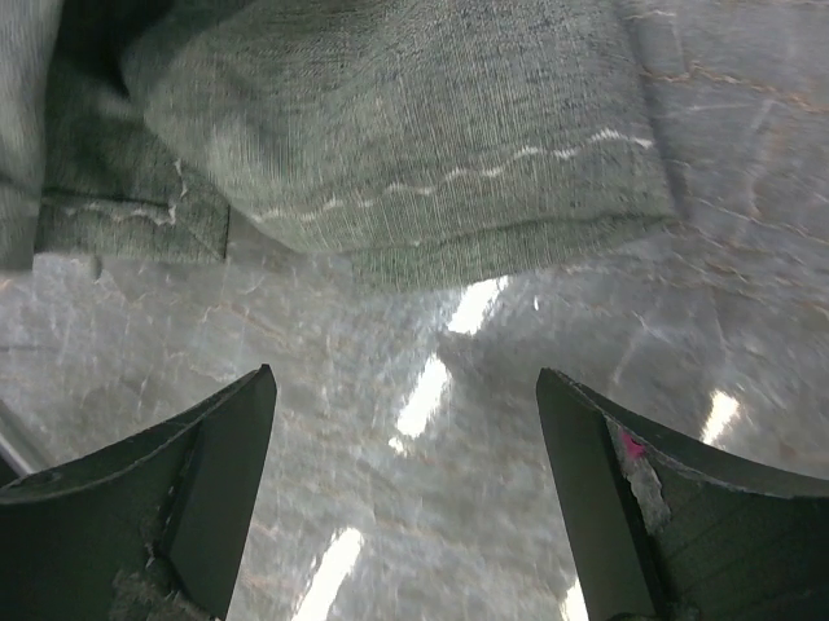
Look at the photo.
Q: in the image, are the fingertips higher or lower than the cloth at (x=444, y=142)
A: Lower.
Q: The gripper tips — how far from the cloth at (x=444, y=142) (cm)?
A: 7.7 cm.
